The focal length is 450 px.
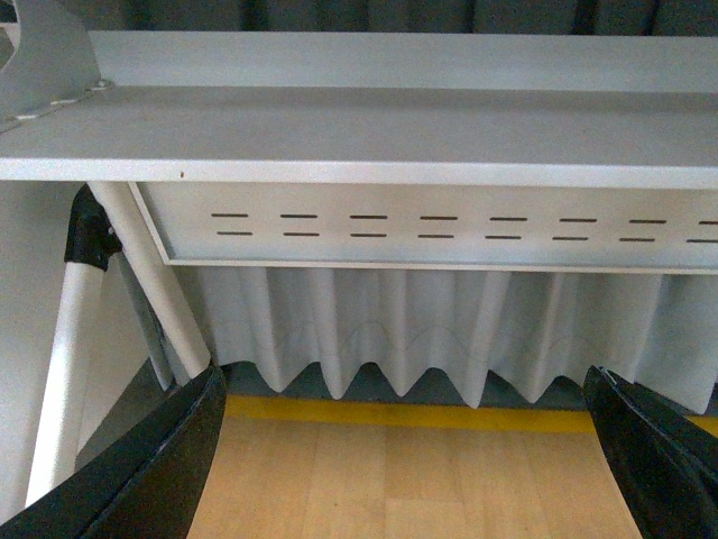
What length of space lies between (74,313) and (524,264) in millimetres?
509

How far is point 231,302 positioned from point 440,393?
15.96 inches

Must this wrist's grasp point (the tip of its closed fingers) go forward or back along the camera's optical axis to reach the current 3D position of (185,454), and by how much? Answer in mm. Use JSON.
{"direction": "back", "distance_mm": 20}

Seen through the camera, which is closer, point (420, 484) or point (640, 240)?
point (640, 240)

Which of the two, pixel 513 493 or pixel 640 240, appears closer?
pixel 640 240

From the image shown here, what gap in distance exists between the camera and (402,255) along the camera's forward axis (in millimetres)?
560

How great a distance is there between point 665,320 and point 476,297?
0.996 ft

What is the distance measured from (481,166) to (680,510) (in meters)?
0.307

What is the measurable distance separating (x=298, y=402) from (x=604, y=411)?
0.779m

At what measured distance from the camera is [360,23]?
21.34 inches

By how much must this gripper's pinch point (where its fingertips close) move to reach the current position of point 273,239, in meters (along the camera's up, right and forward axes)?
(0.066, -0.115, 0.455)

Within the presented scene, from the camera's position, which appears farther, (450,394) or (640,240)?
(450,394)

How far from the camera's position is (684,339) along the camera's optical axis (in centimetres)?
67.4

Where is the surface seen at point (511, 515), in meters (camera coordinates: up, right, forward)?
(-0.348, 0.221, 0.645)

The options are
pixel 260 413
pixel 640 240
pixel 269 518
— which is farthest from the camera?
pixel 260 413

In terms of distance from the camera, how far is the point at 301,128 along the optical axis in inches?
16.63

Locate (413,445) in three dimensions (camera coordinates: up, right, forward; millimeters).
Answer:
(-284, 92, 751)

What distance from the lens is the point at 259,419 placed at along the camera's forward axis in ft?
2.601

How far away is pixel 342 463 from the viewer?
2.374 ft

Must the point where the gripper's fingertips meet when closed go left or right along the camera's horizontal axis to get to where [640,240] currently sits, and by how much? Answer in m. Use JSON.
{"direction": "right", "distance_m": 0.330}

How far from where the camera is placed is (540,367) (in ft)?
2.428

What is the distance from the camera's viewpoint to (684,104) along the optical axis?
1.608ft

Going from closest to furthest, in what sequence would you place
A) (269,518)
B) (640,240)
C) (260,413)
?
(640,240) < (269,518) < (260,413)

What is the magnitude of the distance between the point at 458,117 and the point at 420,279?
30.5 cm

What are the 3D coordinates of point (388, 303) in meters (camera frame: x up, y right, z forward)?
(-0.043, 0.047, 0.696)

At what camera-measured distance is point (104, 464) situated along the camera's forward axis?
7.0cm

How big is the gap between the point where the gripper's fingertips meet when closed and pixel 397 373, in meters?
0.691
